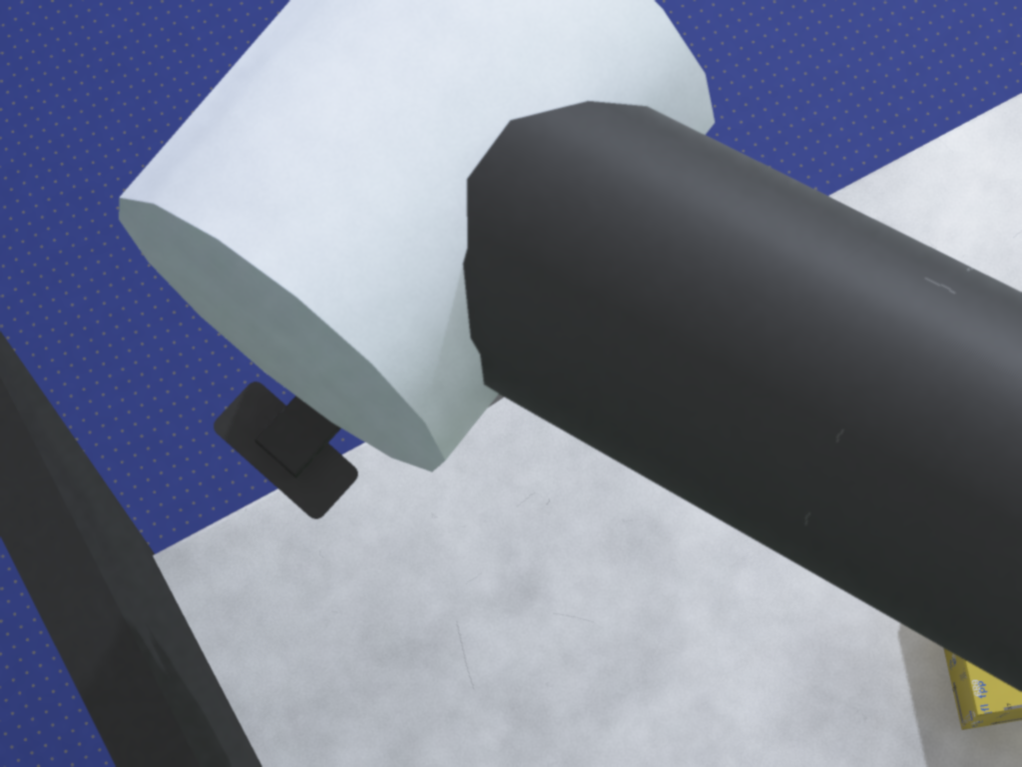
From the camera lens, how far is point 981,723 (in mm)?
1030

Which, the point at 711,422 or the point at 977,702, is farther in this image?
the point at 977,702

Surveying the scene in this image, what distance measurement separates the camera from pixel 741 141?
1.79 m

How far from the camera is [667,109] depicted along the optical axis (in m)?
0.54

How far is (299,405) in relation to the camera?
0.70 metres

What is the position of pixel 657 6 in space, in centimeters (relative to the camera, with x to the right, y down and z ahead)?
(3.4, -8.7, 53.2)

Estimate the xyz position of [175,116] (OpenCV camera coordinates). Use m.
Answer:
(-0.263, -0.209, 1.807)

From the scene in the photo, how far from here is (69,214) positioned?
5.850 feet

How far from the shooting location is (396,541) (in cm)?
107.1

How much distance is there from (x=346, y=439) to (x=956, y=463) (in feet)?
4.19

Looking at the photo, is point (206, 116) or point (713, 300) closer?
point (713, 300)

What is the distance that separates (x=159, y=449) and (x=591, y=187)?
1252 millimetres

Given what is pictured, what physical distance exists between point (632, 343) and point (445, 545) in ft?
1.91

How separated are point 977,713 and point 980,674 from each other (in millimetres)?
17

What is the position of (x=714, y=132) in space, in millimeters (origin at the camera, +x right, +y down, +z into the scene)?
(158, -196, 1797)

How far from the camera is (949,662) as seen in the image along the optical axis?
1044mm

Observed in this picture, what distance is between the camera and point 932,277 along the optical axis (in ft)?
1.61

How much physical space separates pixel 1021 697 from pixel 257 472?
825 mm

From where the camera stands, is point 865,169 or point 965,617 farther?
point 865,169

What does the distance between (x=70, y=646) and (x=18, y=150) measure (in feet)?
4.01

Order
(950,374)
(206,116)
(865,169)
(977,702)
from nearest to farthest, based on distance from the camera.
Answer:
(950,374)
(206,116)
(977,702)
(865,169)

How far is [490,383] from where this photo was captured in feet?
1.75

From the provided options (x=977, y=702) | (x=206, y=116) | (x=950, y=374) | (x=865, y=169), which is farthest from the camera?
(x=865, y=169)
